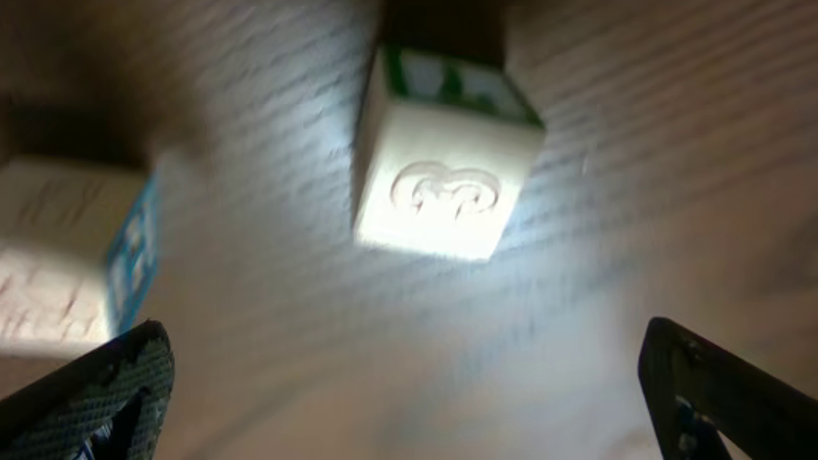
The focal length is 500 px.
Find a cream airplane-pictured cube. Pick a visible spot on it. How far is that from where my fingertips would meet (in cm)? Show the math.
Where the fingertips would meet: at (395, 364), depth ≈ 9.5 cm
Cream airplane-pictured cube: at (451, 140), depth ≈ 8.7 cm
Forward = object depth - fingertip depth = 8.7 - 9.5 = -0.8 cm
Right of the fingertips ≈ 1.0 cm
Down from the fingertips ≈ -4.2 cm
Distance = √(forward² + right² + down²) = √((-0.8)² + 1.0² + (-4.2)²) = 4.4 cm
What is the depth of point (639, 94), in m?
0.116
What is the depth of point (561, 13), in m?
0.104
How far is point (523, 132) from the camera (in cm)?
8.8
